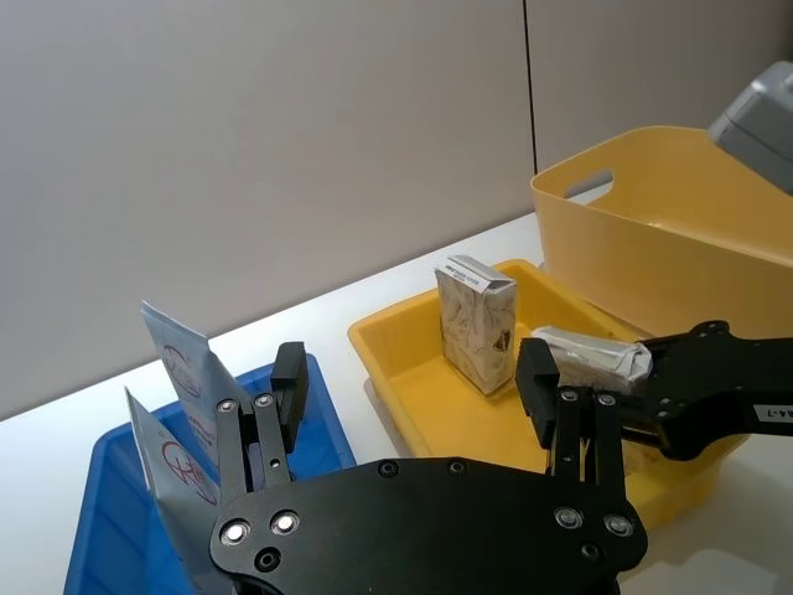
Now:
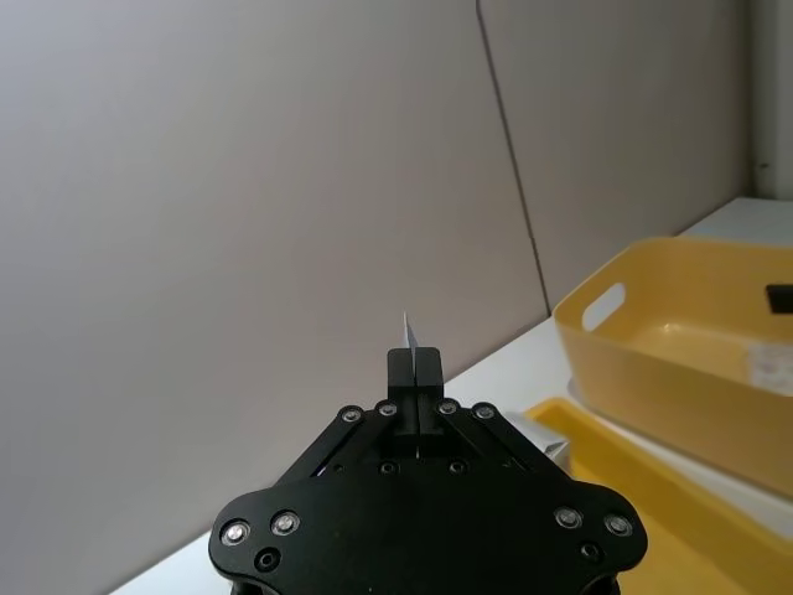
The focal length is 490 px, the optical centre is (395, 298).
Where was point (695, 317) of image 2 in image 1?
[680, 216]
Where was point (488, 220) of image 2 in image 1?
[488, 88]
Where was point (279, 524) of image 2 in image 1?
on the gripper
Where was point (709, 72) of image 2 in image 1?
out of view
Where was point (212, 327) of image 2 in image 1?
[186, 141]
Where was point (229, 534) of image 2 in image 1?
on the gripper
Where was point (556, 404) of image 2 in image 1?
[517, 264]
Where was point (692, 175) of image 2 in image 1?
[716, 86]
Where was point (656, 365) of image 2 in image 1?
[618, 222]
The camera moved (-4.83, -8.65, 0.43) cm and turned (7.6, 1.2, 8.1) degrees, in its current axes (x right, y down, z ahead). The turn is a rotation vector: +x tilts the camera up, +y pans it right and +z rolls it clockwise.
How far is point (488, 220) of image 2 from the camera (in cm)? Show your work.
In image 1: (488, 88)
Lens distortion: small
Corrected for the turn = (488, 88) rotated by (-7.6, -1.2, -8.1) degrees = (449, 152)
Disparity in y = 152 - 220 = -68 px
Pixels from centre = 152 - 298 = -146 px
Depth = (focal length · move down - pixels from centre · move ahead) / disparity = (490 · (-8.65) - (-146) · 0.43) / (-68) = (-4238.5 - (-62.78)) / (-68) = -4175.72 / (-68) = 61.4 cm
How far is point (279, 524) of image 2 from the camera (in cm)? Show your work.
In image 1: it moves with the camera, so can't triangulate
Depth ≈ 10.7 cm
